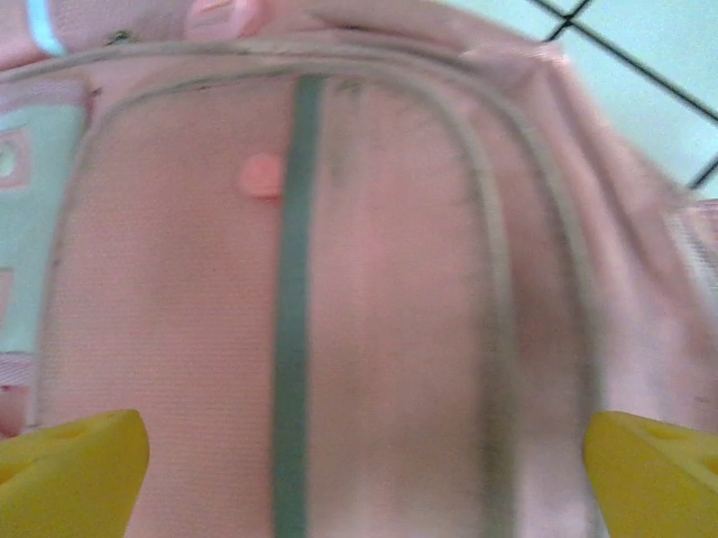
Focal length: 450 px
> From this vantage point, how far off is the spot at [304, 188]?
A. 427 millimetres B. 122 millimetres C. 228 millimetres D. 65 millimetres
B
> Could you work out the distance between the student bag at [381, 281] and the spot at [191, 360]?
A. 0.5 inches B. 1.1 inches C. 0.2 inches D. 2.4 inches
D
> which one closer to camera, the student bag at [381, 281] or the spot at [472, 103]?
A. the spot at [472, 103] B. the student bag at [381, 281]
B
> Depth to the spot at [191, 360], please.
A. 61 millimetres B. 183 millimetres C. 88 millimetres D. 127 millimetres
D
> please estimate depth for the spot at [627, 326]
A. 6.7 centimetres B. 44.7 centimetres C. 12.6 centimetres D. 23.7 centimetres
C
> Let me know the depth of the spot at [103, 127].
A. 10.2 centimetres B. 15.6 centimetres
B
